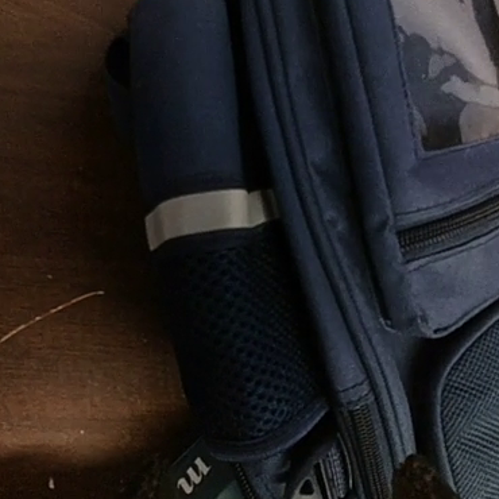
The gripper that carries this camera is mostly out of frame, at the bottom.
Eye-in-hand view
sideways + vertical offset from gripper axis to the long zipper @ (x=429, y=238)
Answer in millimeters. 45 right; 31 up
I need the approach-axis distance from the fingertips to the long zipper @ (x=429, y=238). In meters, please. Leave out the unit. 0.065
